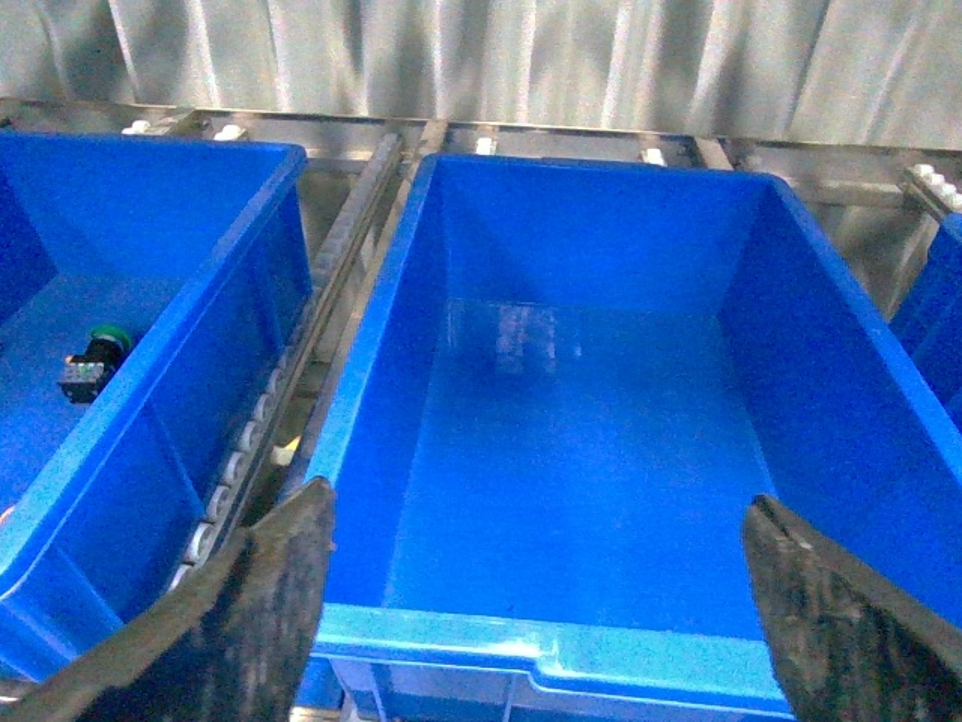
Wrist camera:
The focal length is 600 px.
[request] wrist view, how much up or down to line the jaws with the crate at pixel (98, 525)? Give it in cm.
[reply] 17.0 centimeters down
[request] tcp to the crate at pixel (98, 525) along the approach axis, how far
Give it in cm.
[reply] 16.5 centimeters
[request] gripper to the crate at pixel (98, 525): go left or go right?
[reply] Left
